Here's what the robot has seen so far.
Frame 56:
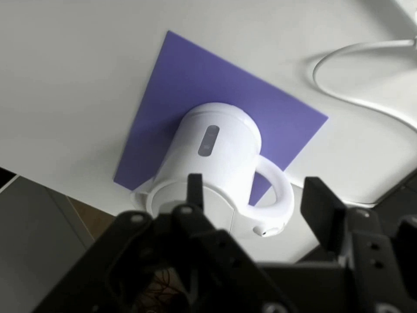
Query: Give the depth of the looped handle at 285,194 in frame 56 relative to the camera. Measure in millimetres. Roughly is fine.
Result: ~417mm
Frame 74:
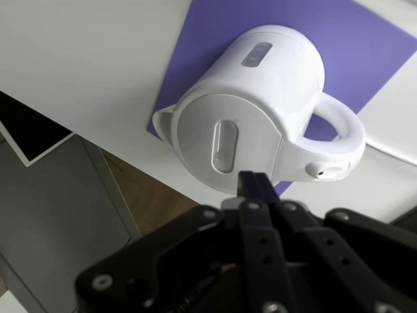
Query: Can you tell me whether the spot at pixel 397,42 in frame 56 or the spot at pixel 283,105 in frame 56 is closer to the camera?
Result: the spot at pixel 397,42 in frame 56
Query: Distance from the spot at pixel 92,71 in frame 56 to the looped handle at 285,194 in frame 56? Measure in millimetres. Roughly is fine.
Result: ~353mm
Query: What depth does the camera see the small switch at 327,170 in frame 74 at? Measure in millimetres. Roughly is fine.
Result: ~284mm
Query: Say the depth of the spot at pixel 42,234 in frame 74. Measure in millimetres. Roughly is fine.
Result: ~1495mm
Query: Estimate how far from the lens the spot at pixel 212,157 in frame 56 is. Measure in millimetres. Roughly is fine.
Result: ~378mm
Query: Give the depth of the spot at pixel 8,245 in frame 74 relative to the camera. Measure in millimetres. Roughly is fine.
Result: ~1342mm
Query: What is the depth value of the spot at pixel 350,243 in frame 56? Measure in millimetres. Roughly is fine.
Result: ~99mm
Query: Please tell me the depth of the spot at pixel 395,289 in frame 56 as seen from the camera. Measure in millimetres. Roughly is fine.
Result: ~78mm
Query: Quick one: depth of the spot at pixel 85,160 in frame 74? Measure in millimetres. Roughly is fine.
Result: ~1750mm
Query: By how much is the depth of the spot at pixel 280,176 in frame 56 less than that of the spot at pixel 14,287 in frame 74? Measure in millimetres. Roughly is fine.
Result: 931mm
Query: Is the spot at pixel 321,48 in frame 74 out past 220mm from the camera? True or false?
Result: true
